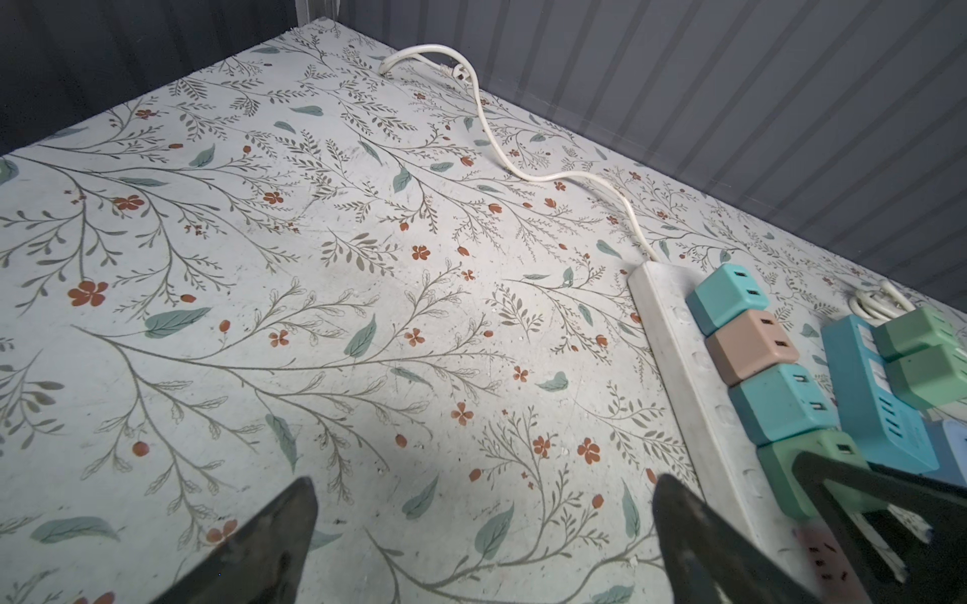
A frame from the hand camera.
lateral correction for the blue socket block at column 730, row 294 - Right.
TCP lateral offset to the white power strip at column 733, row 483 - Right 6.5 inches.
forward distance from the gripper tips along the approach axis to the blue socket block at column 730, row 294 - 7.1 inches.
depth to the white power strip at column 733, row 483 - 8.8 inches.
